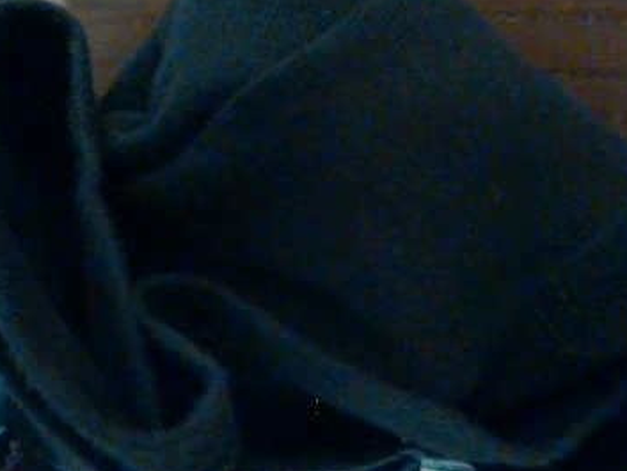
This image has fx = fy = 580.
### What depth would a depth sensor at the camera report for point column 18, row 235?
a. 15 centimeters
b. 7 centimeters
b.

### Estimate the camera's range to point column 590, row 246.
a. 8 centimeters
b. 18 centimeters
c. 12 centimeters
d. 5 centimeters
a.

### If I drew a straight line from point column 18, row 235 to point column 382, row 114, how long would it be?
a. 5 centimeters
b. 9 centimeters
c. 3 centimeters
d. 16 centimeters
a.

### Are the camera and point column 398, row 265 separated by more than 10 centimeters?
a. No
b. Yes
a.

### Can you tell how far point column 409, row 82 is from the camera?
a. 8 centimeters
b. 17 centimeters
a.

### Can you tell how far point column 148, row 470 is from the camera?
a. 7 centimeters
b. 1 centimeter
c. 3 centimeters
a.

